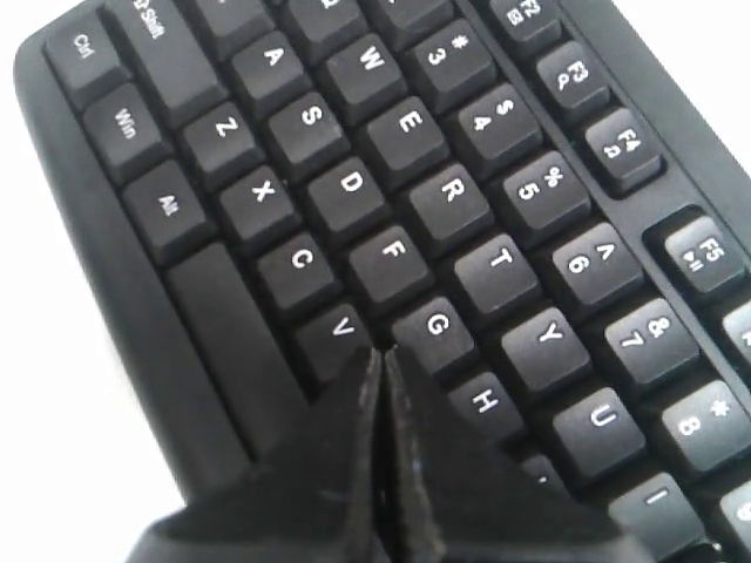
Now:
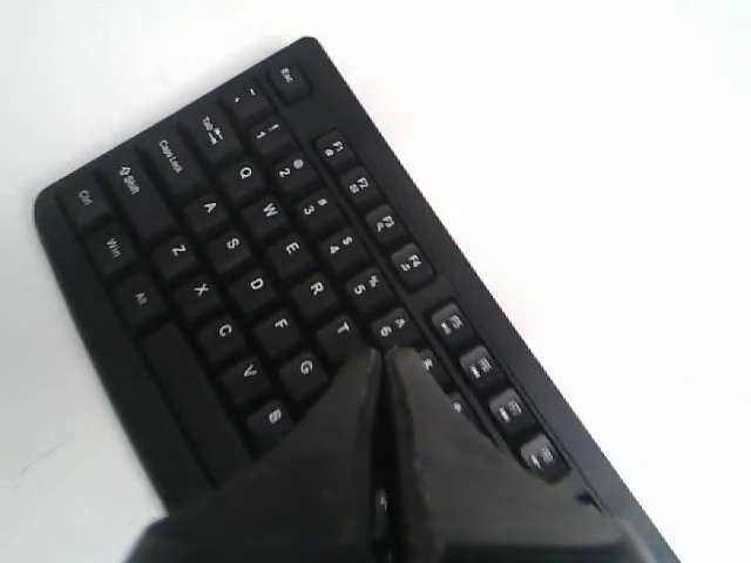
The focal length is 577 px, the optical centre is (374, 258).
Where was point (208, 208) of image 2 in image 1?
[271, 58]
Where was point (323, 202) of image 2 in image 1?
[461, 42]
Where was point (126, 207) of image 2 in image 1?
[143, 59]
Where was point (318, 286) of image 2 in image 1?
[456, 187]
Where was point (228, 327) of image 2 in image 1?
[306, 254]
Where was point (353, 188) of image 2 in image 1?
[513, 16]
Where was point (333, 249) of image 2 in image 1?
[481, 122]
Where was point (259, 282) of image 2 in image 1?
[356, 179]
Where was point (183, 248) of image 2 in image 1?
[233, 123]
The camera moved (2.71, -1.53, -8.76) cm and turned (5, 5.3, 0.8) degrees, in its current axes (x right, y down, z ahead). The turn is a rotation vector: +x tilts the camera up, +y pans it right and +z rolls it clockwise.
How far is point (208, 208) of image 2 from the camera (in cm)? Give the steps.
Match in image 1: (271, 58)
Lens distortion: small
With the camera's turn undone = (271, 58) rotated by (-5, -5.3, -0.8) degrees = (216, 111)
Shift in y = 111 - 208 = -97 px
Pixels from centre = 111 - 258 = -147 px
Depth = (focal length * move down - pixels from centre * move ahead) / shift = (577 * (-1.53) - (-147) * (-8.76)) / (-97) = (-882.81 - 1287.72) / (-97) = -2170.53 / (-97) = 22.4 cm
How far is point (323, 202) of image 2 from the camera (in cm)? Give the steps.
Match in image 1: (461, 42)
Lens distortion: small
With the camera's turn undone = (461, 42) rotated by (-5, -5.3, -0.8) degrees = (403, 99)
Shift in y = 99 - 202 = -103 px
Pixels from centre = 99 - 258 = -159 px
Depth = (focal length * move down - pixels from centre * move ahead) / shift = (577 * (-1.53) - (-159) * (-8.76)) / (-103) = (-882.81 - 1392.84) / (-103) = -2275.65 / (-103) = 22.1 cm
